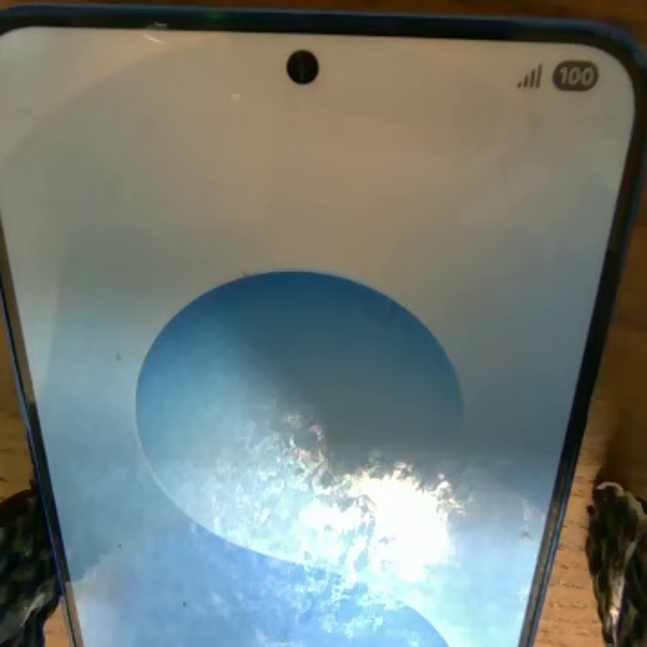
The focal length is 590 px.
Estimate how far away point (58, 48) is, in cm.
6.6
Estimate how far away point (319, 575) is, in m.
0.091
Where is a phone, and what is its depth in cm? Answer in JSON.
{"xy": [310, 196], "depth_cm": 7.1}
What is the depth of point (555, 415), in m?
0.082
